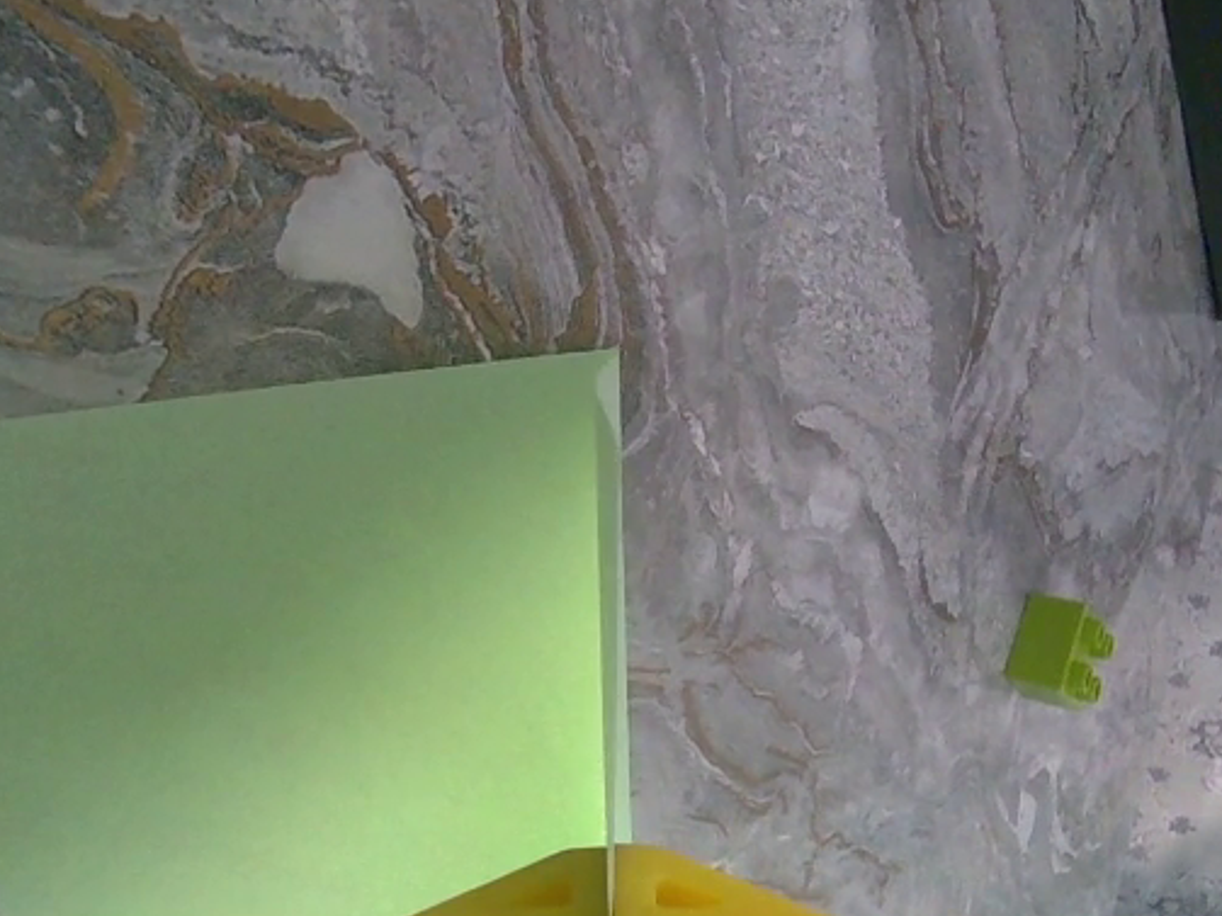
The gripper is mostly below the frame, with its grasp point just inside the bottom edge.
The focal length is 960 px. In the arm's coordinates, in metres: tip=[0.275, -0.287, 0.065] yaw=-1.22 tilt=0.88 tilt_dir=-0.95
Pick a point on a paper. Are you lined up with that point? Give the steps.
Paper: pixel (278, 642)
Spot straight below the gripper: (332, 760)
Gap right in the image ≈ -0.006 m
Gap up in the image ≈ 0.017 m
Image right, in the arm's axes = (cos(yaw), sin(yaw)) = (cos(-1.22), sin(-1.22)) = (0.344, -0.939)
Image up, in the arm's axes = (-sin(yaw), cos(yaw)) = (0.939, 0.344)
Move = gap right × image right + gap up × image up = -0.006 × (0.344, -0.939) + 0.017 × (0.939, 0.344) = (0.014, 0.011) m
Goal = tip + move = (0.275, -0.287) + (0.014, 0.011) = (0.289, -0.276) m
Length of the move = √(0.014² + 0.011²) = 0.018 m
Lined up (within 0.02 m)? 0.018 < 0.02, so yes
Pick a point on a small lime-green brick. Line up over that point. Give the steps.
Small lime-green brick: pixel (1060, 635)
Spot straight below the gripper: (332, 760)
Gap right in the image ≈ 0.271 m
Gap up in the image ≈ -0.052 m (measured in the arm's xy plane; from this camera angle, the point appears above the landing spot)
Image right, in the arm's axes = (cos(yaw), sin(yaw)) = (cos(-1.22), sin(-1.22)) = (0.344, -0.939)
Image up, in the arm's axes = (-sin(yaw), cos(yaw)) = (0.939, 0.344)
Move = gap right × image right + gap up × image up = 0.271 × (0.344, -0.939) + (-0.052) × (0.939, 0.344) = (0.044, -0.272) m
Goal = tip + move = (0.275, -0.287) + (0.044, -0.272) = (0.319, -0.559) m
Length of the move = √(0.044² + (-0.272)²) = 0.276 m
Lined up before the move (within 0.02 m)? 0.276 ≥ 0.02, so no
